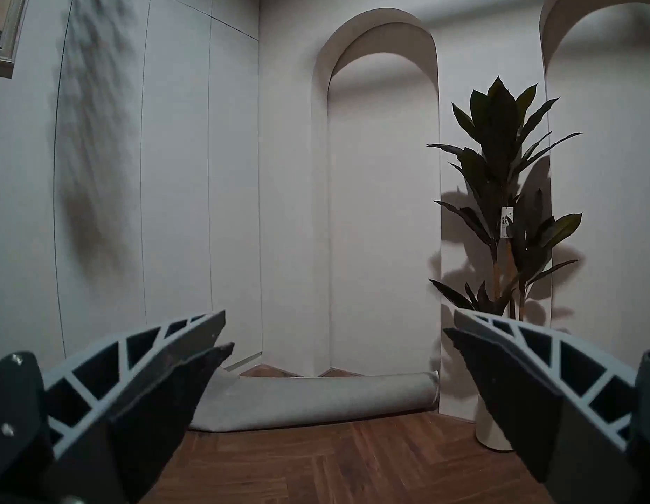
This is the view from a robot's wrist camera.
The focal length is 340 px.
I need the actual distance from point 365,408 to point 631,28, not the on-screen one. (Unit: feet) About 7.3 ft.
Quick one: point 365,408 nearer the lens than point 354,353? Yes.
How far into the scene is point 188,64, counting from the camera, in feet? About 5.7 ft.
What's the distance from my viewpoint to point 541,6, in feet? About 4.1 ft.
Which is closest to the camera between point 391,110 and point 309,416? Point 309,416.
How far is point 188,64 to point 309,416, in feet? About 6.4 ft.
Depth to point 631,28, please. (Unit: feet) About 3.8 ft.
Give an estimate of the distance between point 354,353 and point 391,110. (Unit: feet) About 5.0 ft.
